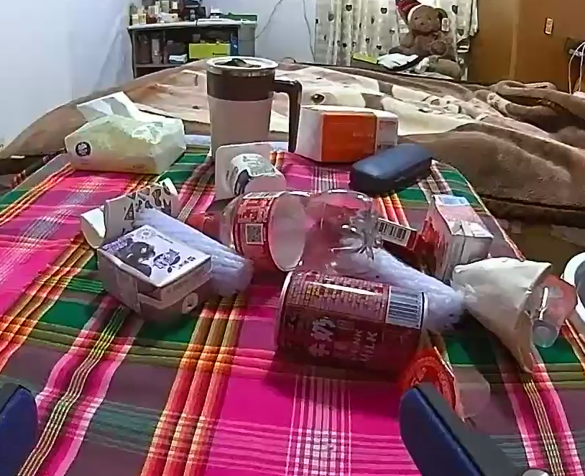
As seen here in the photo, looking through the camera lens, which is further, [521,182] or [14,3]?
[14,3]

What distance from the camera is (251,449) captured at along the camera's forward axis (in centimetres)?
20.4

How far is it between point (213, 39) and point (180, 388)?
8.832ft

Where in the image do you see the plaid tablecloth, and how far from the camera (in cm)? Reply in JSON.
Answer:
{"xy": [212, 459], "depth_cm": 19.5}

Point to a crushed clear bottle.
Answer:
(298, 226)

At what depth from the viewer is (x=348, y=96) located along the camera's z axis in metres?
1.184

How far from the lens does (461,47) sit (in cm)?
256.5

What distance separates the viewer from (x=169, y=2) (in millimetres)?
2523

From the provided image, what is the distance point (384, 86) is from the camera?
1651 mm

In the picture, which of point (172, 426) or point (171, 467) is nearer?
point (171, 467)

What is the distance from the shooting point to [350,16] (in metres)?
2.610

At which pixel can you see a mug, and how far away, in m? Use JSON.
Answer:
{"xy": [241, 101], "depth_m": 0.516}

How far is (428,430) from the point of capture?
0.095 metres

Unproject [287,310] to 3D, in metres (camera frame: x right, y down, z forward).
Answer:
(-0.002, 0.041, 0.250)

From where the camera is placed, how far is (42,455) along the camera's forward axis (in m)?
0.178

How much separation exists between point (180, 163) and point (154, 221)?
23.4cm

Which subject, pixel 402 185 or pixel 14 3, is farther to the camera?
pixel 14 3

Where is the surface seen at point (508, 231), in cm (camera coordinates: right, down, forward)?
(42.7, -1.6, 79.8)

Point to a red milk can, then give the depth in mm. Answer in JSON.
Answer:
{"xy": [345, 323], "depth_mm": 243}

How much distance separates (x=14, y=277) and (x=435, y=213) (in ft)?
1.178

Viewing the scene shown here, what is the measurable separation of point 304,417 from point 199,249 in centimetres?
14.9
